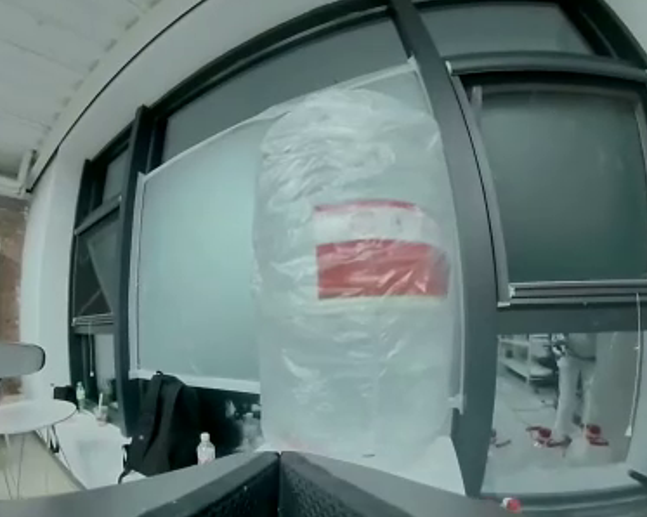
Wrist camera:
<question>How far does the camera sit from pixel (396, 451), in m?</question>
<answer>Somewhere near 0.22 metres.</answer>
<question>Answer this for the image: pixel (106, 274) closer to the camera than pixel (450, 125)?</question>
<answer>No</answer>
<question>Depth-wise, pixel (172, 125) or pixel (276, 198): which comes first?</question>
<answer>Pixel (276, 198) is closer to the camera.</answer>
